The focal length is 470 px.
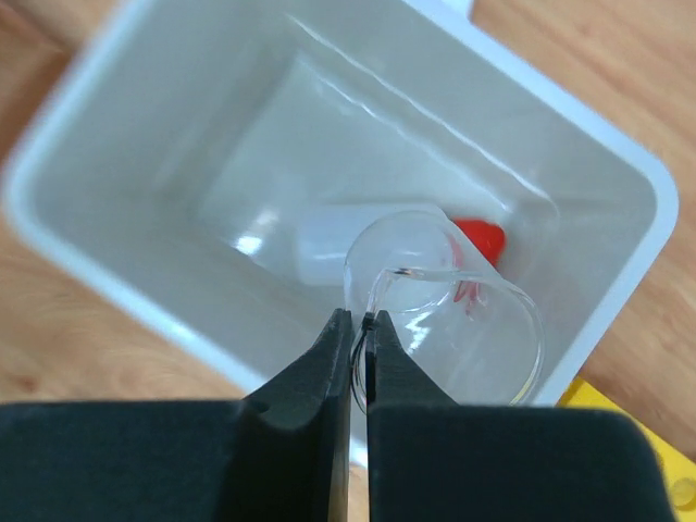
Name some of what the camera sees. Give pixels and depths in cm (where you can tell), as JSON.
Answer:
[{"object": "bin", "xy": [638, 174], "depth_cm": 22.6}, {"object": "glass beaker", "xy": [470, 348]}]

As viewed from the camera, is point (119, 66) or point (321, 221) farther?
point (321, 221)

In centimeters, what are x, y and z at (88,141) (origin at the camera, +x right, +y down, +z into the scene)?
(-13.7, -6.3, 25.7)

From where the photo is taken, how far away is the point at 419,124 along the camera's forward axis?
1.156 ft

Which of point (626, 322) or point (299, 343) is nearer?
point (299, 343)

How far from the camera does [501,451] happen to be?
0.03m

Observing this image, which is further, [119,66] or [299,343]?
[299,343]

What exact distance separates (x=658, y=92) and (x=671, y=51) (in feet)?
0.12

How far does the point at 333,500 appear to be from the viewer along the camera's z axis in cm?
6.8

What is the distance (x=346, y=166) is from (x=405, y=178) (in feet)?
0.16

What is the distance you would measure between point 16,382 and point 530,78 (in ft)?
1.43

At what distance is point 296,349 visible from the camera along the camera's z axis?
29.5 centimetres

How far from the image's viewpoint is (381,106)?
362 millimetres

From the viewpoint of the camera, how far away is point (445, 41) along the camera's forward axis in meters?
0.24

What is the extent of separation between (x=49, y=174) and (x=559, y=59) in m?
0.36

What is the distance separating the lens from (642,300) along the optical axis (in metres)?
0.37

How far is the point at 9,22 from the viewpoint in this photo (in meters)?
0.38

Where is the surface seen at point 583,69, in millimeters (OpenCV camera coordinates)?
(191, -156, 363)
